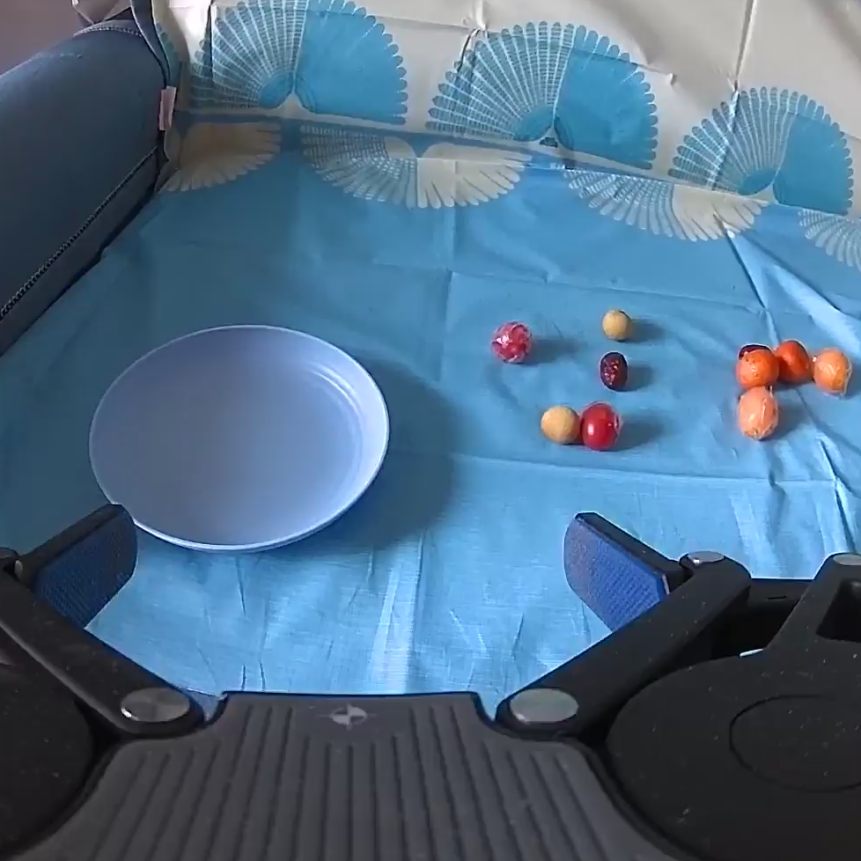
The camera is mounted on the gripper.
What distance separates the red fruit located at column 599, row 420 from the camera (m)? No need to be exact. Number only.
0.44
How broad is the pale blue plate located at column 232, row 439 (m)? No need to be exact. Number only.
0.20
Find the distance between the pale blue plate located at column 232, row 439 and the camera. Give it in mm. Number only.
442
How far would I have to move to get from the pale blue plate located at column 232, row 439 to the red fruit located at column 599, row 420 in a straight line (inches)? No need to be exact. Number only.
10
